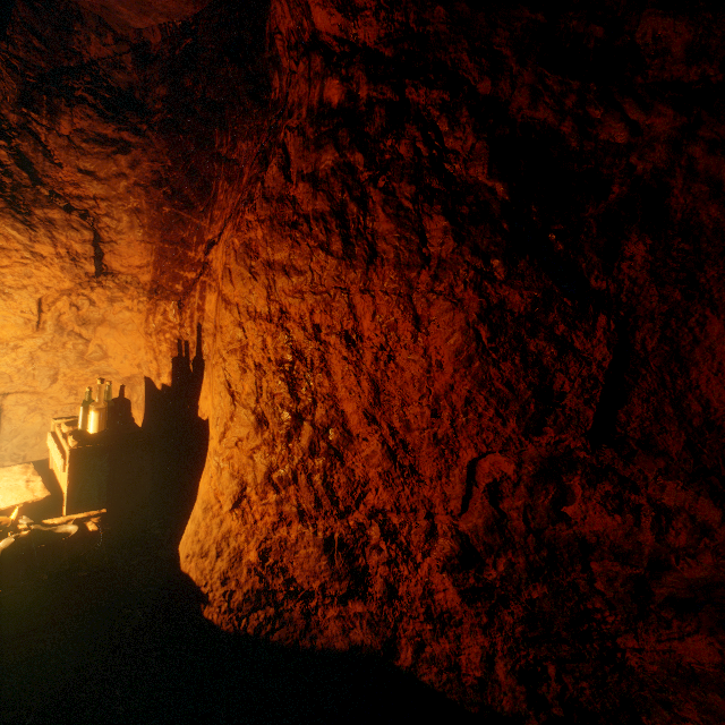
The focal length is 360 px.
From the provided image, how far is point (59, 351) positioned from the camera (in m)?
3.72

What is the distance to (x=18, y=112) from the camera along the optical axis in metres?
3.08

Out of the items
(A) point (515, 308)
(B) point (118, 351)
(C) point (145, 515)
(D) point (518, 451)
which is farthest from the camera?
(B) point (118, 351)

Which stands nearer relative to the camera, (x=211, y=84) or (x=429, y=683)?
(x=429, y=683)

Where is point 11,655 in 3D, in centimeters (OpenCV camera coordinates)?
(-206, 172, 212)

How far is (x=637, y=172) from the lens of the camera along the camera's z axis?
1.20 meters

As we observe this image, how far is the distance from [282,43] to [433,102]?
1.16m

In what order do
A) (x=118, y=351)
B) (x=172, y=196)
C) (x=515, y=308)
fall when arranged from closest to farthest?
(x=515, y=308) → (x=172, y=196) → (x=118, y=351)

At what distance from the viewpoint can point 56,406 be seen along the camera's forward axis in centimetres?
394

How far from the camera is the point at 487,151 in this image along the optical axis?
4.59 feet

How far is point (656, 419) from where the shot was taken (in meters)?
1.29

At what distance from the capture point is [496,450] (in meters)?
1.62

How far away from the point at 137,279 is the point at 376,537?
3.40 m

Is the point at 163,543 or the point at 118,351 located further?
the point at 118,351

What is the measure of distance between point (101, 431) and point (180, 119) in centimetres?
282

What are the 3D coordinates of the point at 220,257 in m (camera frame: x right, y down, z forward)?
(-1.13, -0.83, 2.88)

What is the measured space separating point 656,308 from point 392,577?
1.82m

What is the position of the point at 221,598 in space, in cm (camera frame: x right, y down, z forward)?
(-89, 149, 229)

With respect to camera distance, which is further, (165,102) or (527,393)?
(165,102)

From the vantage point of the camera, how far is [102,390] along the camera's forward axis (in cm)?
287

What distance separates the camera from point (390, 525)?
2049 millimetres

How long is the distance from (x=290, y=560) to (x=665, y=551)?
1.88m

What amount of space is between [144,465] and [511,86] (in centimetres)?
352
